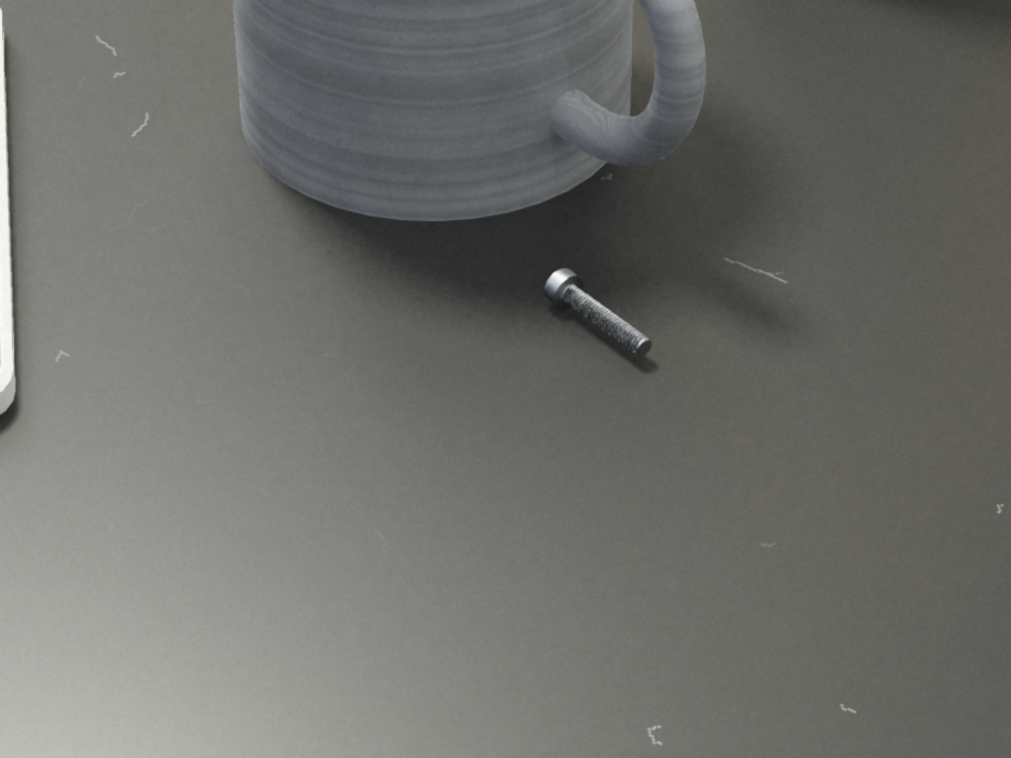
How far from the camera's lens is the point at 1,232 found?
61.3cm

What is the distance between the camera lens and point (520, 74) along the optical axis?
0.611 meters

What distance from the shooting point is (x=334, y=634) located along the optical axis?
53.2 centimetres

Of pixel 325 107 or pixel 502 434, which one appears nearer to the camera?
pixel 502 434

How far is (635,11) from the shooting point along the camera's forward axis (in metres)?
0.692

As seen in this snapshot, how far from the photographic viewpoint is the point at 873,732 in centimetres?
51.3

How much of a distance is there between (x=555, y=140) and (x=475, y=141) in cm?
1.9

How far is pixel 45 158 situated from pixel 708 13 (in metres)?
0.155

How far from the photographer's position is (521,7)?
60.1cm

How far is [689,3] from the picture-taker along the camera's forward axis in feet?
1.907

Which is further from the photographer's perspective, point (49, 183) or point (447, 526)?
point (49, 183)

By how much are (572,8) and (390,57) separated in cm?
3.8

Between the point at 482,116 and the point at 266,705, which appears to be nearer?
the point at 266,705

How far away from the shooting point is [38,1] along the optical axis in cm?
69.6

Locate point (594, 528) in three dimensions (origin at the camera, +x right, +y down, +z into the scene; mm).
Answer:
(16, 27, 554)

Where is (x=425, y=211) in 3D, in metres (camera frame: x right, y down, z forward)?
(-0.017, -0.035, 0.627)

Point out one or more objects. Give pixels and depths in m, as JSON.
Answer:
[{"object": "bolt", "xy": [573, 295], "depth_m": 0.600}]

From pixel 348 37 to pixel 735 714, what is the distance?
0.552 feet
